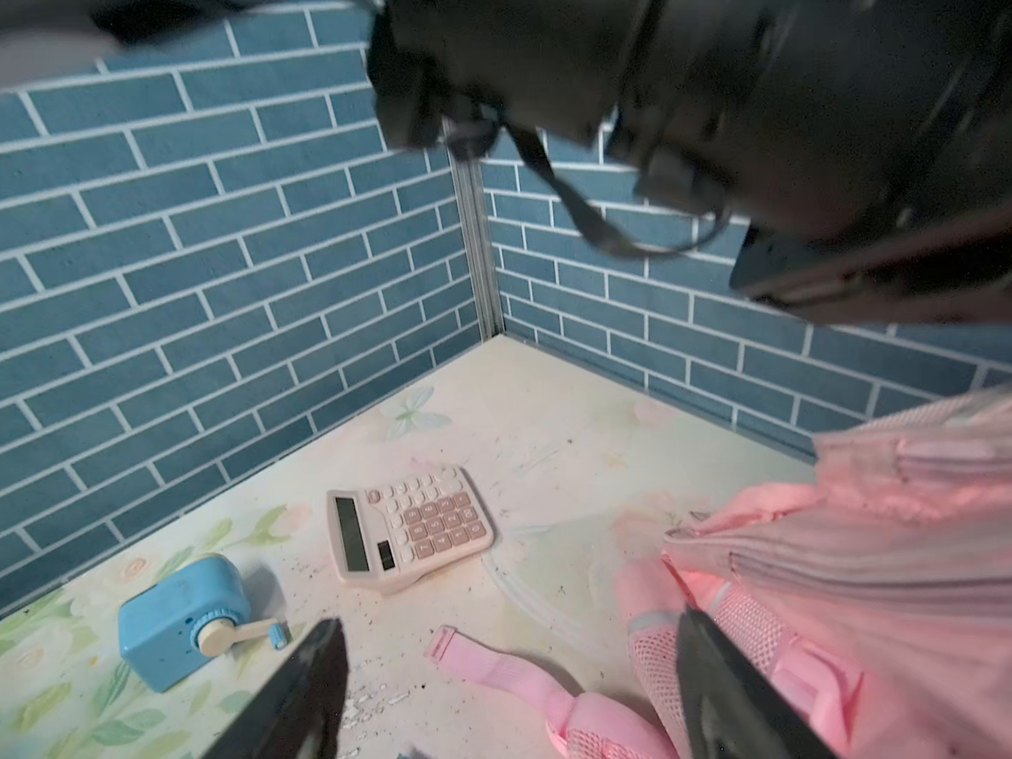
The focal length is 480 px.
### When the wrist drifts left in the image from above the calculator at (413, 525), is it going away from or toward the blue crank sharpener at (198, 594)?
toward

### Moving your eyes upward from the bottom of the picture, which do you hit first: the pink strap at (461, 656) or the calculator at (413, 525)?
the pink strap

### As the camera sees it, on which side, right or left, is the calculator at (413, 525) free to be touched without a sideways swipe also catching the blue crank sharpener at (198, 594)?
right

